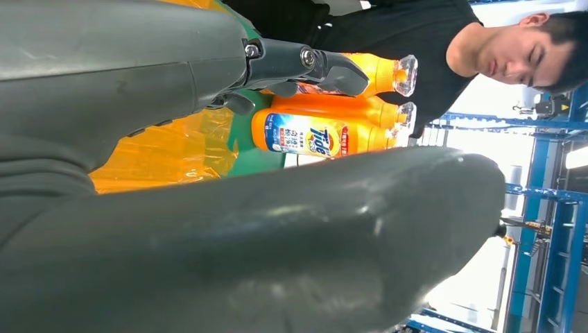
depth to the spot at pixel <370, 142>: 43.8 cm
